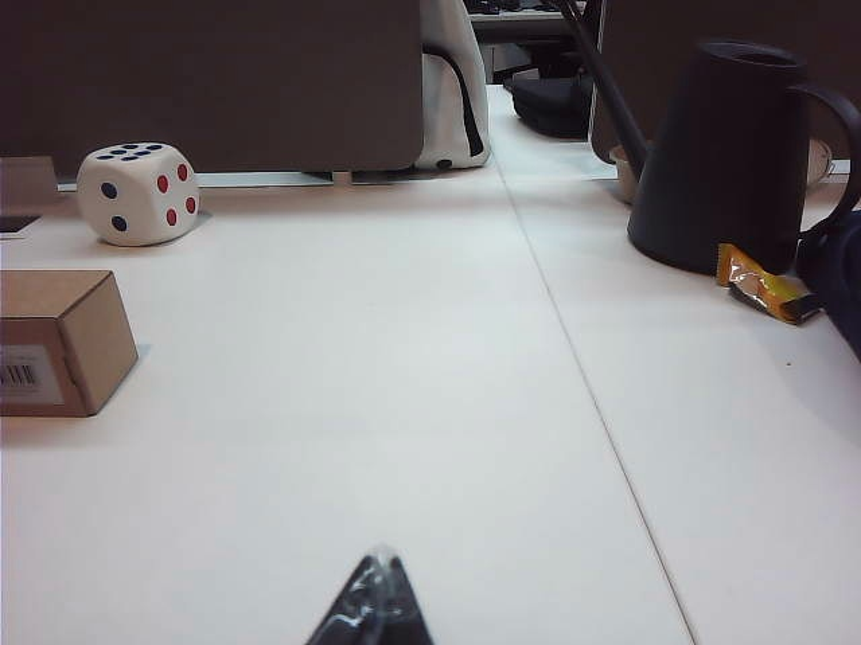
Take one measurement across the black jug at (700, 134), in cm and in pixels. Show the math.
Actual span ≈ 18.4 cm
Edge pixels: (671, 265), (722, 42)
Span in the image = √((722 − 671)² + (265 − 42)²) = 229 px
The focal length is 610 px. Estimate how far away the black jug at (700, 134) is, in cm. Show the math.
Distance = focal length × actual span / span in the image = 610 × 18.4 / 229 = 49.0 cm
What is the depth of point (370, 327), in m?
0.454
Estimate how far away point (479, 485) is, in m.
0.313
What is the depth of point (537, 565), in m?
0.272
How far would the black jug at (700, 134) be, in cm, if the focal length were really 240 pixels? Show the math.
Distance = focal length × actual span / span in the image = 240 × 18.4 / 229 = 19.3 cm
